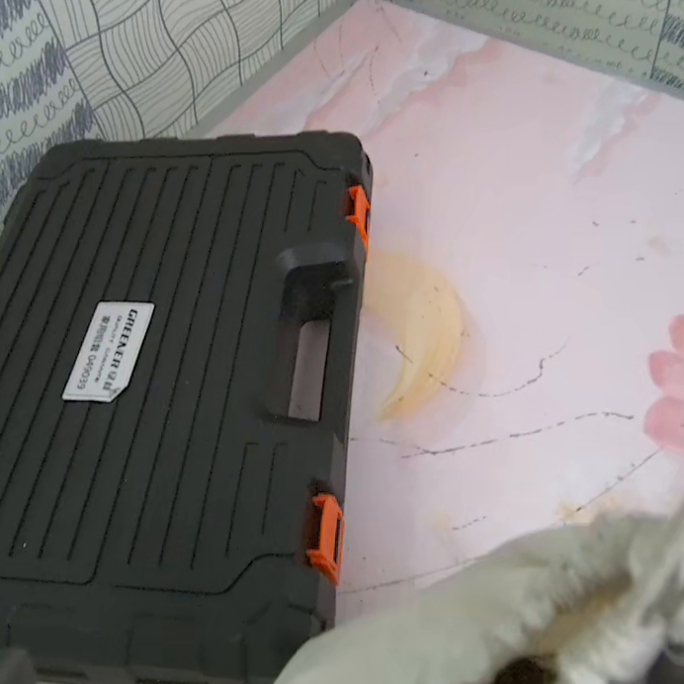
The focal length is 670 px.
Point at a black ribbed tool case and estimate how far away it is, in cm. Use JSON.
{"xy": [105, 515], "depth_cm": 36.2}
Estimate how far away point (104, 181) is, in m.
0.521
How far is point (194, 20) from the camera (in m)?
0.635
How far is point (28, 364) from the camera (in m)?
0.429
